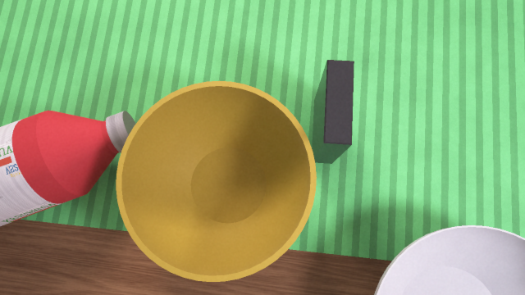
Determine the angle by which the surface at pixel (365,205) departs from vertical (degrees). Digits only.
90

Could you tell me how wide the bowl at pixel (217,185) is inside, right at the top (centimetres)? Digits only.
12

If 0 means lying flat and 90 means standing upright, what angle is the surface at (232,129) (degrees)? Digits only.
52

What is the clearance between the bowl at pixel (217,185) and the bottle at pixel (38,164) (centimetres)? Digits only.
1

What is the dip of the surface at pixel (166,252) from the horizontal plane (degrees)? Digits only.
80

